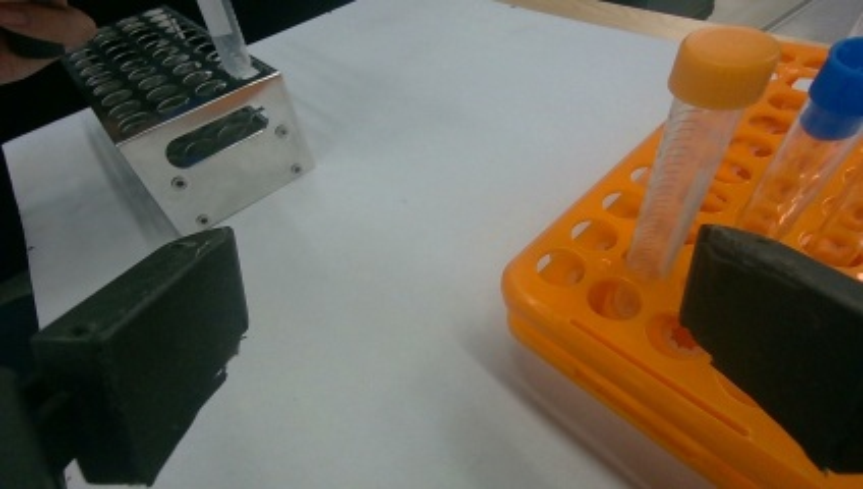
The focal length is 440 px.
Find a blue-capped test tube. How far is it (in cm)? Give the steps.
Pixel: (823, 137)
Edge pixels: (792, 127), (846, 156)
Apparent span = sqrt((846 - 792)^2 + (156 - 127)^2) = 61 px
True span: about 1.5 cm
Distance = focal length * true span / apparent span = 440 * 1.5 / 61 = 10.8 cm
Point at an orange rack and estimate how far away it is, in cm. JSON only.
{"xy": [623, 351], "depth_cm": 14.2}
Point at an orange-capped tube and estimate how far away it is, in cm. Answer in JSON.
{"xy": [727, 60], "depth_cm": 9.9}
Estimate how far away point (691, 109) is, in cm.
11.0
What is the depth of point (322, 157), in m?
0.332
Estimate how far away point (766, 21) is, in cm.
183.2
